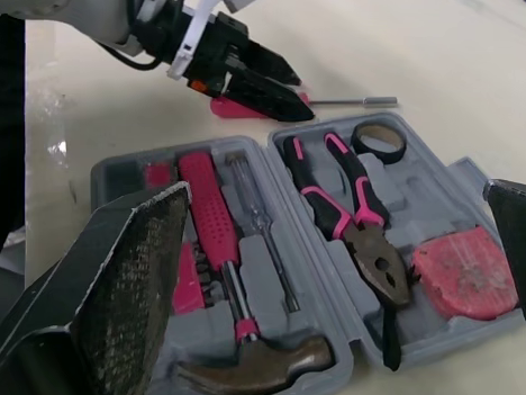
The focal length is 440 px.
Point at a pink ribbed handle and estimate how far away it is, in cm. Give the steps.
Pixel: (211, 218)
Edges: (194, 215), (225, 206)
Apparent size = sqrt((225 - 194)**2 + (215 - 206)**2) = 32 px
Actual size ~ 2.0 cm
Depth = focal length * actual size / apparent size = 440 * 2.0 / 32 = 27.5 cm
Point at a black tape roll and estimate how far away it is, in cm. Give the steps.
Pixel: (374, 129)
Edges: (354, 131), (403, 151)
Apparent size = sqrt((403 - 354)**2 + (151 - 131)**2) = 53 px
Actual size ~ 4.2 cm
Depth = focal length * actual size / apparent size = 440 * 4.2 / 53 = 34.9 cm
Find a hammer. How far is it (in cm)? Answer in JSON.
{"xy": [266, 370], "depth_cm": 21.1}
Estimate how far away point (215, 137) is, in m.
0.35
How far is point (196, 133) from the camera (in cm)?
35.9
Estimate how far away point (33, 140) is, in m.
0.35
